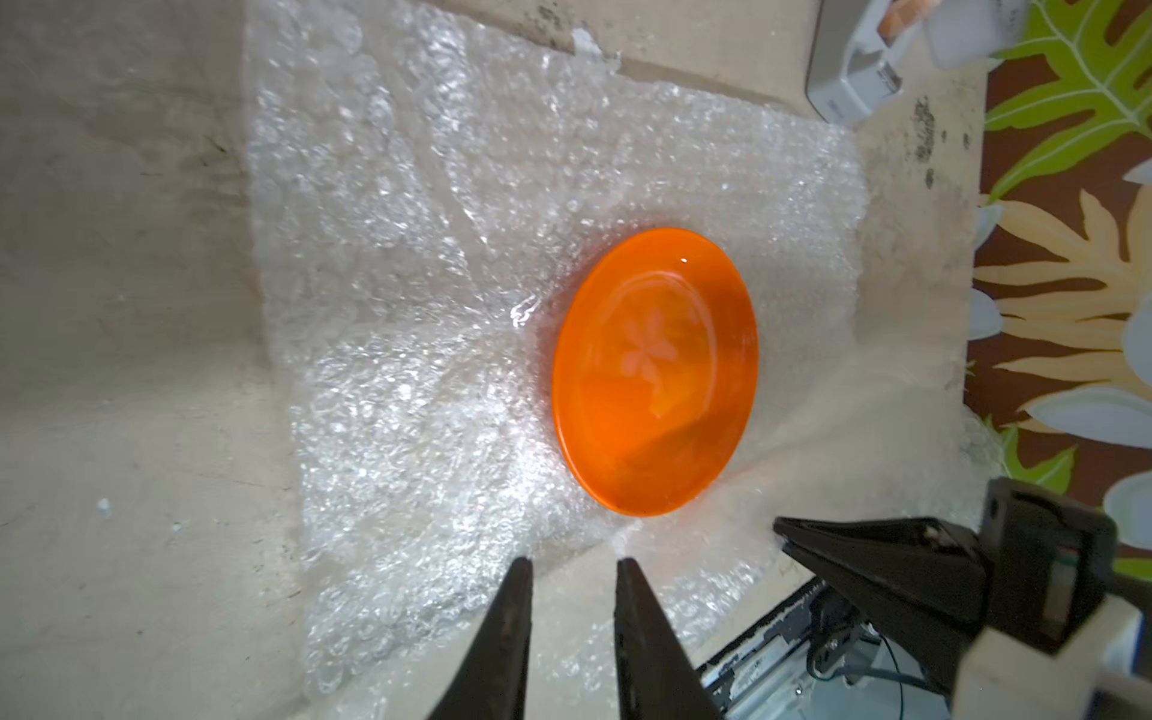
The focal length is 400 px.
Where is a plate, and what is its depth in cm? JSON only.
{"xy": [657, 348], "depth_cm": 24.3}
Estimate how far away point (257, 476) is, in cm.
15.2
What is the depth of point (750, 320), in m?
0.261
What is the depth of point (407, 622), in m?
0.186
